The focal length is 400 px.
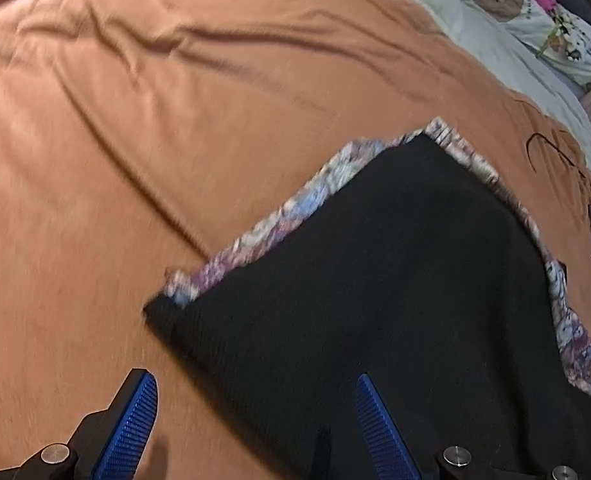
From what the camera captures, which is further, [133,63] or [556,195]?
[556,195]

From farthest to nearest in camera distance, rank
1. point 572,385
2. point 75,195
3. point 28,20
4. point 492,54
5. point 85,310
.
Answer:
point 492,54, point 572,385, point 28,20, point 75,195, point 85,310

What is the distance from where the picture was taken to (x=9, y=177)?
0.174 metres

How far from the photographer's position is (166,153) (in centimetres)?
22.3

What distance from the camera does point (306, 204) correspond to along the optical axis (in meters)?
0.241

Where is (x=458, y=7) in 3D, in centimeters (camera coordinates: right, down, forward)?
(35.2, -48.9, 67.8)

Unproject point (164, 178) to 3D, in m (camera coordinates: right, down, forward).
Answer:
(-0.073, -0.036, 0.214)

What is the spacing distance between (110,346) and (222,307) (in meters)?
0.055

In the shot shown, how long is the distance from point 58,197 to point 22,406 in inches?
4.35

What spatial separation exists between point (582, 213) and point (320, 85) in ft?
1.483

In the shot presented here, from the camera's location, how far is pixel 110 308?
16.9 cm

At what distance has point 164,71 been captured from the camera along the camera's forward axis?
257 mm

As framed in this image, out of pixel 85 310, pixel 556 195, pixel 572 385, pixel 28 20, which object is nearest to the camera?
pixel 85 310

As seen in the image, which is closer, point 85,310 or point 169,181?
point 85,310

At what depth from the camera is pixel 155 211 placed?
0.206m

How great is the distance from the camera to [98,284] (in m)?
0.172

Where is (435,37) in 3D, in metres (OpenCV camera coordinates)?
(0.223, -0.316, 0.534)

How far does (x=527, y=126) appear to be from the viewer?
532mm

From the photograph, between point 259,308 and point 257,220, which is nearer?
point 259,308

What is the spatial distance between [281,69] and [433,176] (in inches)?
5.71

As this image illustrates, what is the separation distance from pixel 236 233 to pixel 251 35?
188mm

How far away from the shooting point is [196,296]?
173mm

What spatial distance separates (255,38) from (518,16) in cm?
125.4
